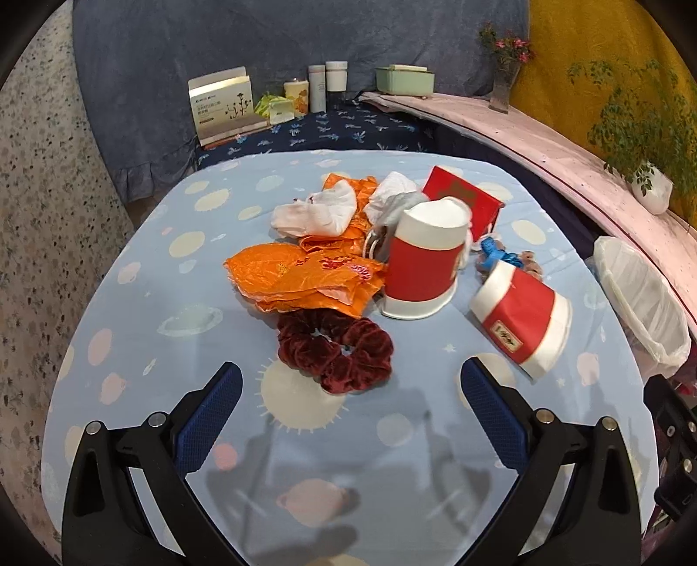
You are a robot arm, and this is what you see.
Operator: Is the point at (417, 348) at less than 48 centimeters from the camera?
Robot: Yep.
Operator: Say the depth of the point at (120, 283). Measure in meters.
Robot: I'd estimate 0.251 meters.
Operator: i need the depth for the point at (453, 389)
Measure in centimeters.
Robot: The point at (453, 389) sits about 17.3 centimeters away.
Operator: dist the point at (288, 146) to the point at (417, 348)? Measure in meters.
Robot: Straight line: 0.573 meters.
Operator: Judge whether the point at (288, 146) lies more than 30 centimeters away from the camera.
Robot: Yep.
